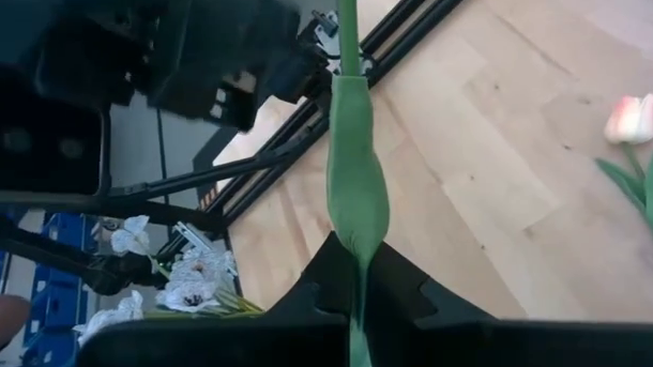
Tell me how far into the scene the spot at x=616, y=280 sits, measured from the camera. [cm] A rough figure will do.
Roughly 31 cm.
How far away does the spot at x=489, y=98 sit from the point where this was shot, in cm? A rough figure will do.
That's 43 cm.
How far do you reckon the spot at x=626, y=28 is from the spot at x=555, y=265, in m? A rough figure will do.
I'd say 0.26 m.
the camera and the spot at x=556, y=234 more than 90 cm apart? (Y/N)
N.
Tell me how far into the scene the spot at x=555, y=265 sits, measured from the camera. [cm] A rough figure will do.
It's 35 cm away.
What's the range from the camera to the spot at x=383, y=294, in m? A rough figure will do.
0.07 m.
